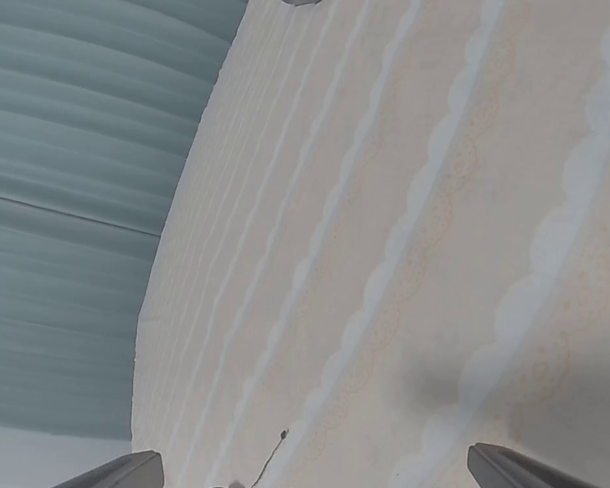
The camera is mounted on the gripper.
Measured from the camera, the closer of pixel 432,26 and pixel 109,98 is pixel 432,26.
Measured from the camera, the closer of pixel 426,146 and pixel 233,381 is pixel 426,146.
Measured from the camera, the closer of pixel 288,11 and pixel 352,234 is pixel 352,234.
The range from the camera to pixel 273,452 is 214 millimetres.
